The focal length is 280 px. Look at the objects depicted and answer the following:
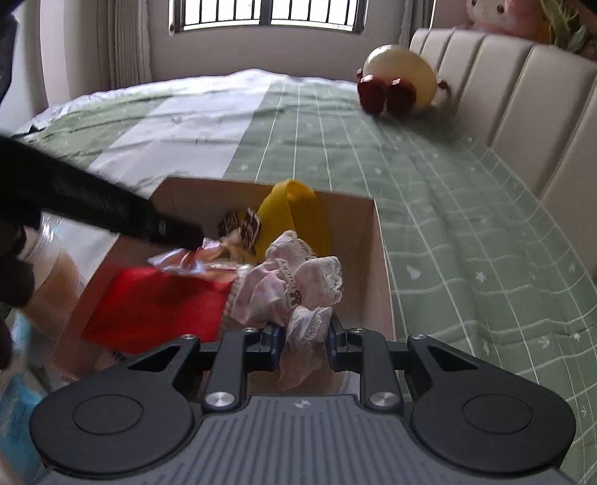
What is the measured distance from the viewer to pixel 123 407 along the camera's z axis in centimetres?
4.5

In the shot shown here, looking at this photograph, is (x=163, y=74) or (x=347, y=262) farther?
(x=163, y=74)

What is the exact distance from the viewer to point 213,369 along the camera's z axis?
6.8 centimetres

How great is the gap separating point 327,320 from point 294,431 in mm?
64

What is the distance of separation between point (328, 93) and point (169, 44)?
5.240 feet

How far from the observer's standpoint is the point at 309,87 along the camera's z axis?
81.5 centimetres

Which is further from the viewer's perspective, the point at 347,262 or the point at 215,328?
the point at 347,262

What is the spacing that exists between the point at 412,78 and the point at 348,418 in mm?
759

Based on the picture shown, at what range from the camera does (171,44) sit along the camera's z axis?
1.425 meters

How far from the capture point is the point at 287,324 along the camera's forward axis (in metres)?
0.111

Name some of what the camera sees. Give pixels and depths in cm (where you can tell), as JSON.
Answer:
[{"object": "pink plush", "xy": [489, 13]}, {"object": "open cardboard box", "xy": [377, 238], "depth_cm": 20.3}, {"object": "pink lace-edged scrunchie", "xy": [287, 294]}, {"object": "barred window", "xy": [261, 14]}]

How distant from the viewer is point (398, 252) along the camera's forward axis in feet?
0.897

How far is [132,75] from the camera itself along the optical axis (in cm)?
144.5

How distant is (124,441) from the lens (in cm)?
3.6

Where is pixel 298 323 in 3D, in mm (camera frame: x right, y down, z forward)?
(-2, 29, 108)

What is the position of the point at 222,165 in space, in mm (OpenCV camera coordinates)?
(-119, -125, 380)

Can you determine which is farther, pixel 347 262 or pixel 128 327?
pixel 347 262

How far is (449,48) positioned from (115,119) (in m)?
0.979
